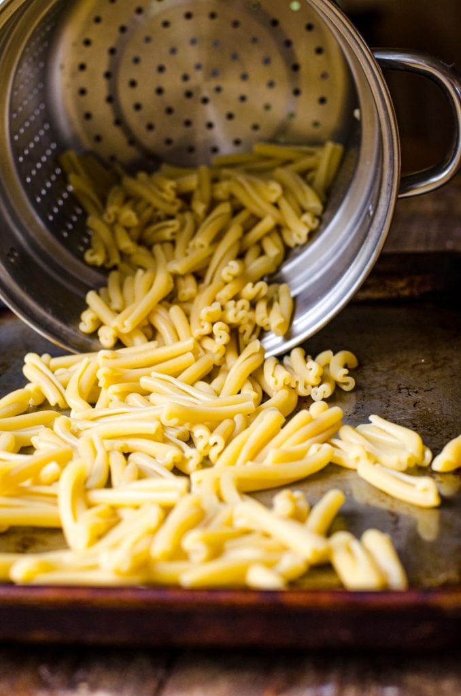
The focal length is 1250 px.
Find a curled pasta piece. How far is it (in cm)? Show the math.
Pixel: (401, 484)
Opposite edges: (357, 467), (439, 499)
Size in the image = √((439 − 357)² + (499 − 467)²) = 88 px
Physical size ≈ 4.6 cm
Depth = focal length × physical size ÷ size in the image = 1250 × 4.6 ÷ 88 = 65.3 cm
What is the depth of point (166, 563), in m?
0.598
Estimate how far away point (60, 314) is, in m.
0.827
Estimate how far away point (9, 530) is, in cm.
65.9
